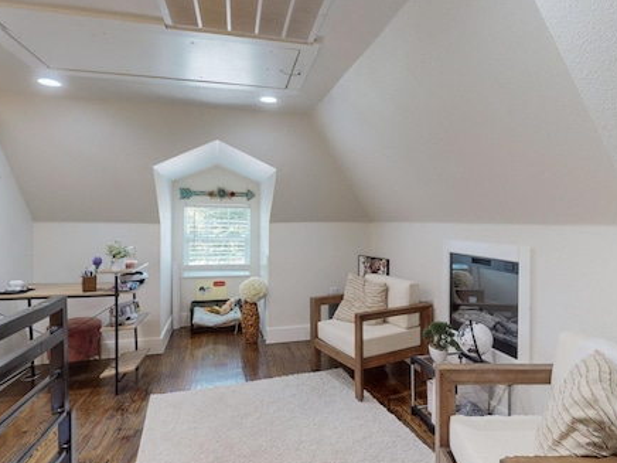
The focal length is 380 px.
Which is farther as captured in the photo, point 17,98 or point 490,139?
point 17,98

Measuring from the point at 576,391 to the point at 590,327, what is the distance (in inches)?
31.5

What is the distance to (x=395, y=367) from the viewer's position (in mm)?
3540

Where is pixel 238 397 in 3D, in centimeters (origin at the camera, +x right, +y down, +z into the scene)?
(-51, 124, 298)

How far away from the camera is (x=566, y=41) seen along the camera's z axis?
0.92m

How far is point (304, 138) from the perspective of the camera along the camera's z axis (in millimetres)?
3570

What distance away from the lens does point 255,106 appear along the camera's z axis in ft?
10.3

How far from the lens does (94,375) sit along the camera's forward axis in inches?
140

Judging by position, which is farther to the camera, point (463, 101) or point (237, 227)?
point (237, 227)

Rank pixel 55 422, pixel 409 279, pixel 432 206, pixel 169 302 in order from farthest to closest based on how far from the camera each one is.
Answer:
pixel 169 302
pixel 409 279
pixel 432 206
pixel 55 422

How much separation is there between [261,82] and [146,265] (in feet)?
7.65

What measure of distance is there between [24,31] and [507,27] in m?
2.17

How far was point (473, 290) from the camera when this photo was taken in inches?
108

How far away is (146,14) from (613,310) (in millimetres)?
2520

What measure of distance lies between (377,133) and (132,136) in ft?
6.86

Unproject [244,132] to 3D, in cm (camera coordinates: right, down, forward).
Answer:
(-56, -89, 346)

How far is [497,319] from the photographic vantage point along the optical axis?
99.9 inches

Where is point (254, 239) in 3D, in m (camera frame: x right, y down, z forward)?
(-0.71, 0.11, 5.28)

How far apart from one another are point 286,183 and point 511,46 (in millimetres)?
2736

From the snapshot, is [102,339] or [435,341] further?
[102,339]

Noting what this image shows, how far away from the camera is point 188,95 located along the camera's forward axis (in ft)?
9.40

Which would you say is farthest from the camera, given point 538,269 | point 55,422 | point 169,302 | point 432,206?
point 169,302

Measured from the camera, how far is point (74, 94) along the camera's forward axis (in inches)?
116
